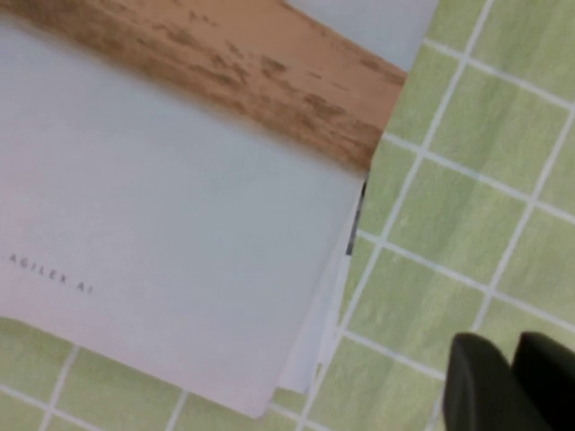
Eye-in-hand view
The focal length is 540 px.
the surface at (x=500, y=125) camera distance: 8.6 inches
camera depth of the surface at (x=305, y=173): 8.5 inches
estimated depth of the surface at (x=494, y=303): 8.7 inches
